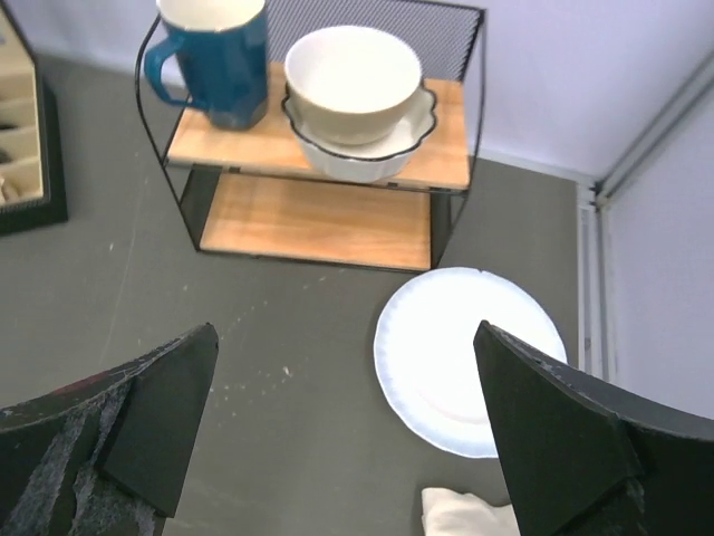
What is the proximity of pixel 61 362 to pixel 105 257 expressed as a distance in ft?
0.435

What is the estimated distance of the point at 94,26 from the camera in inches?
26.68

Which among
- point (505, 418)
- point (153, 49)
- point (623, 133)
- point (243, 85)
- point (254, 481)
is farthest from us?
point (623, 133)

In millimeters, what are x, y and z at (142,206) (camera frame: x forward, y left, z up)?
(572, 283, 86)

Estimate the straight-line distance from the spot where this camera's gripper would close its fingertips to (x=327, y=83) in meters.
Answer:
0.280

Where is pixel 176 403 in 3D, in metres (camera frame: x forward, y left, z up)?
(0.114, 0.047, -0.034)

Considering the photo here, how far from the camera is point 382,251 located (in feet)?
1.812

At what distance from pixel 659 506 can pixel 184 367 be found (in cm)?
10.7

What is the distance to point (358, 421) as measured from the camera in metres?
0.460

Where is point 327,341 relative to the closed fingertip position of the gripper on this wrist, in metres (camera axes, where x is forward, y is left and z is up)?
(0.352, 0.030, -0.059)

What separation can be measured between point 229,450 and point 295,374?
10.0cm

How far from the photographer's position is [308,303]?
1.714 feet

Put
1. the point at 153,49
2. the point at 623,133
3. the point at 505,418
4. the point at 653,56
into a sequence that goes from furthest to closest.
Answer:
1. the point at 623,133
2. the point at 653,56
3. the point at 153,49
4. the point at 505,418

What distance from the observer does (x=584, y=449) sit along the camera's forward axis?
8.1 centimetres

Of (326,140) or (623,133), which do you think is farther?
(623,133)

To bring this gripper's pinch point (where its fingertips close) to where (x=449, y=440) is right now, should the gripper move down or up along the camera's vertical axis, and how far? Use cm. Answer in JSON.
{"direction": "down", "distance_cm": 14.5}

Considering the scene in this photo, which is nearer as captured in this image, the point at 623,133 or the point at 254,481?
the point at 254,481

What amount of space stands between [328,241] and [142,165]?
29.0 centimetres

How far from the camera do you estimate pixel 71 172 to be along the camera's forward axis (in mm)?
589

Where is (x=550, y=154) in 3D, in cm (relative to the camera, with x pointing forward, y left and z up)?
(66.5, -29.6, 17.9)

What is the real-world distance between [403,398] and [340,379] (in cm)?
7.4

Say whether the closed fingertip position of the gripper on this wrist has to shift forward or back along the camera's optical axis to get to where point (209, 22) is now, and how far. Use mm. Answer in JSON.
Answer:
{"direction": "forward", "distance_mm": 178}

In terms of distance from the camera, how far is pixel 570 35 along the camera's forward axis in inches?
20.43

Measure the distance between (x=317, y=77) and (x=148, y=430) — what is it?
33.6cm

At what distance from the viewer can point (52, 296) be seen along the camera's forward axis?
0.501 m

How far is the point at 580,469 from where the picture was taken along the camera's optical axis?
8.2 centimetres

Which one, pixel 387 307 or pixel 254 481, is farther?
pixel 387 307
